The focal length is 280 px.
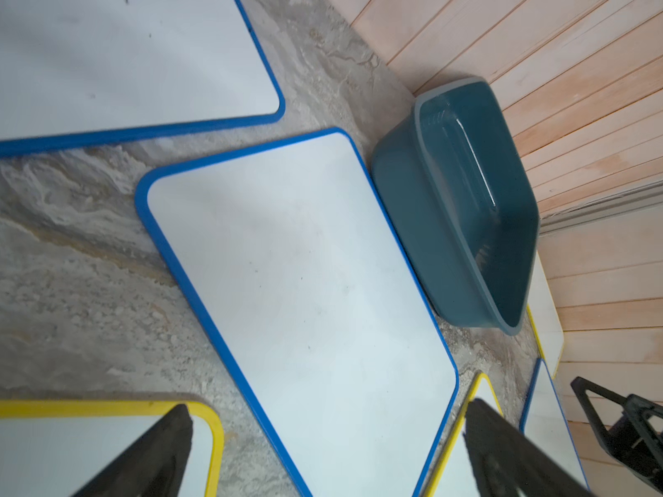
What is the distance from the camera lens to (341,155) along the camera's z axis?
28.0 centimetres

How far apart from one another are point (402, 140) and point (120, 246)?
22.4 cm

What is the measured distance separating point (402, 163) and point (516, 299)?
0.675 ft

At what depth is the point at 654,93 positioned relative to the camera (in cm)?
45.7

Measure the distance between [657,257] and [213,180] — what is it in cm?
86.8

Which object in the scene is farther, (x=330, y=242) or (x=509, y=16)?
(x=509, y=16)

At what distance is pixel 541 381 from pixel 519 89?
46.8cm

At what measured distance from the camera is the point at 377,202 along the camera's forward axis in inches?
11.78

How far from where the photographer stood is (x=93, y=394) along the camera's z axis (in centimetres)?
12.3

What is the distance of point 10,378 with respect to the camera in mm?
109

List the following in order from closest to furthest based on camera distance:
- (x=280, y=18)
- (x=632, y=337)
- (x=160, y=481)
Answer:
(x=160, y=481)
(x=280, y=18)
(x=632, y=337)

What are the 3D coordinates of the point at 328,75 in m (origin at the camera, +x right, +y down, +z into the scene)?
(-0.003, -0.173, 0.301)

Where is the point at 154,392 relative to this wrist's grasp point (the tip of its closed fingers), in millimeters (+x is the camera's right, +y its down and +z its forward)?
(-88, 16, 43)

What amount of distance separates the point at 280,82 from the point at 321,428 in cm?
26.6

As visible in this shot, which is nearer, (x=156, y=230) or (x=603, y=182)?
(x=156, y=230)

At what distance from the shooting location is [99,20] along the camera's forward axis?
16.1 centimetres

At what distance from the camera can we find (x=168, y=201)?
16.4 cm

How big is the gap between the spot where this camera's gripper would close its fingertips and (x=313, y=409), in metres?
0.112

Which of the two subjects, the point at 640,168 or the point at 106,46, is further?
the point at 640,168

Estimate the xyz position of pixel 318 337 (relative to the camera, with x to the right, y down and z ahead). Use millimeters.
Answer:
(-10, 63, 209)

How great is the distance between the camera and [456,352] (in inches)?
13.12

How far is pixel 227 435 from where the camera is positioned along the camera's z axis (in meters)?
0.154

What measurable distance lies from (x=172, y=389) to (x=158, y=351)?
0.066 feet

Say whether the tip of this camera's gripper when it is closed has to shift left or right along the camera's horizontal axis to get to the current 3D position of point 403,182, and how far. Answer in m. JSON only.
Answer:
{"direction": "right", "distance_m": 0.070}

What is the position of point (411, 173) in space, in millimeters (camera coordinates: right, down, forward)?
(73, -64, 258)

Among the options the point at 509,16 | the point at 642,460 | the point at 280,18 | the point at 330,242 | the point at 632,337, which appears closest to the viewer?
the point at 330,242

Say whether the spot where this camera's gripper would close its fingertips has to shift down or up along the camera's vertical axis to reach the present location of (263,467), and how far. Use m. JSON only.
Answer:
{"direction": "down", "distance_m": 0.069}
